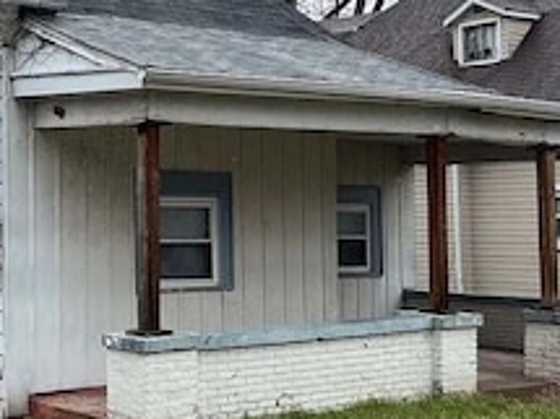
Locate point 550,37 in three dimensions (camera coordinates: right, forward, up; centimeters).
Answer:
(405, 2008, 262)

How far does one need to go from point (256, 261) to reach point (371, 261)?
6.89 feet

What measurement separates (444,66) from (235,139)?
9920 millimetres

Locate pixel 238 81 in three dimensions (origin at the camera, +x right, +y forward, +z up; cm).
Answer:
(-29, 899, 90)

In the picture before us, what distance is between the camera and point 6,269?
975 cm

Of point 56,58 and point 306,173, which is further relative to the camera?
point 306,173

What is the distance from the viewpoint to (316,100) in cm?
991

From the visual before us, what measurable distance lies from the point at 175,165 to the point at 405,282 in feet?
12.4

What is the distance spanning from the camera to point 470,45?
20796 mm

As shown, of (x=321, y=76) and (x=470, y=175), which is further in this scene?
(x=470, y=175)

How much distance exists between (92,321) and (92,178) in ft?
3.90

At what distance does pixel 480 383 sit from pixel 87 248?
377cm

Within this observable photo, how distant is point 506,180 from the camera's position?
18527 mm

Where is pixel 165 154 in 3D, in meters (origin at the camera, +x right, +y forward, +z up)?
(-1.00, 11.12, 0.48)

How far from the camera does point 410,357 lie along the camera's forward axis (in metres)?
10.8

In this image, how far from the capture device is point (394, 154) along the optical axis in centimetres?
1391

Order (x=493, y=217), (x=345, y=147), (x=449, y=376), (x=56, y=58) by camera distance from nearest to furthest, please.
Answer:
(x=56, y=58) < (x=449, y=376) < (x=345, y=147) < (x=493, y=217)

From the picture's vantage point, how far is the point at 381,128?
34.6 ft

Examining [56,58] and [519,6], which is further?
[519,6]

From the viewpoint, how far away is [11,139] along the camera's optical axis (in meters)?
9.82

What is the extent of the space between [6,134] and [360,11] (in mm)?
23727

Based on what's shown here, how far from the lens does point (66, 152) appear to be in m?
10.3

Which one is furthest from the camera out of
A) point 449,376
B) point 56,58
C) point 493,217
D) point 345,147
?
point 493,217
